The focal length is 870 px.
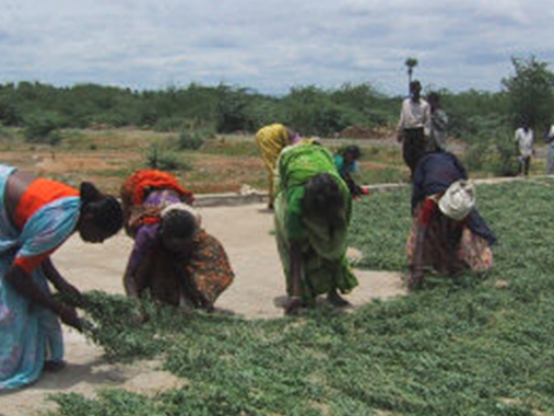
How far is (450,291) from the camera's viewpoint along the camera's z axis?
23.3ft

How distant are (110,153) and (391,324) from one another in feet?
72.4

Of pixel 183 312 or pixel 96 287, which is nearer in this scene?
pixel 183 312

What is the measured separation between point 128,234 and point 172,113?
174 ft

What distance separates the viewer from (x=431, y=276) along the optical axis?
7.57 m

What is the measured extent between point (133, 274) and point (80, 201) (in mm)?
1431

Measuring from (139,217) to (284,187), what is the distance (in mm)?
1173

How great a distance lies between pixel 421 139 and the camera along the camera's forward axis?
1274cm

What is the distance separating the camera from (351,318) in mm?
6172

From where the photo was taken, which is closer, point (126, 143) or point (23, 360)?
point (23, 360)

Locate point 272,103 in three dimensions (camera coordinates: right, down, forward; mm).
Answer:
(-261, -6226, 51915)

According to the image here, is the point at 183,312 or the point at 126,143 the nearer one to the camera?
the point at 183,312

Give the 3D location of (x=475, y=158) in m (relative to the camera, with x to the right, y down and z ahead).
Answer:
(4.94, -1.23, 21.61)

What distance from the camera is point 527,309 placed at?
256 inches

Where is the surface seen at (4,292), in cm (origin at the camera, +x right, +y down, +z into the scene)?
(-145, 45, 464)

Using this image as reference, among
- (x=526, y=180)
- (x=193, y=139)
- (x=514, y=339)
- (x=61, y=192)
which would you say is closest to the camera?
(x=61, y=192)

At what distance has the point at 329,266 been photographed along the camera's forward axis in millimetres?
6553

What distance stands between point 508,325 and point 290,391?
6.78ft

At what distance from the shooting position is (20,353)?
4.69 m

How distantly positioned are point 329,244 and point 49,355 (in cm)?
225

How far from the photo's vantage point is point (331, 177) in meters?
6.19

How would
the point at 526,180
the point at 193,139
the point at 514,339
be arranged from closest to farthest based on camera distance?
1. the point at 514,339
2. the point at 526,180
3. the point at 193,139

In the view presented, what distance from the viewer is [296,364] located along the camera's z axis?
16.6 ft
